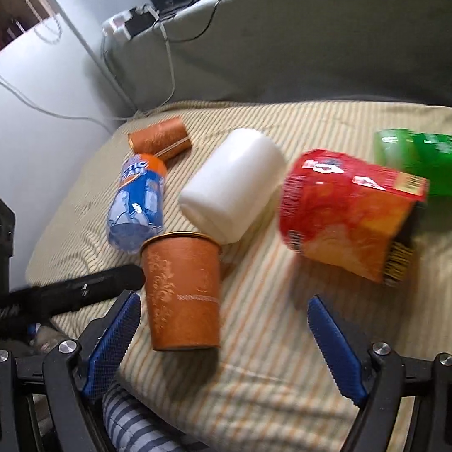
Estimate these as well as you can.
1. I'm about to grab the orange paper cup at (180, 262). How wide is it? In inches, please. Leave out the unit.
2.2
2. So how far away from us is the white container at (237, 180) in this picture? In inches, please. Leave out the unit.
8.5
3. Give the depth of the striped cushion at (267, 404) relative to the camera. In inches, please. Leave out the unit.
6.0
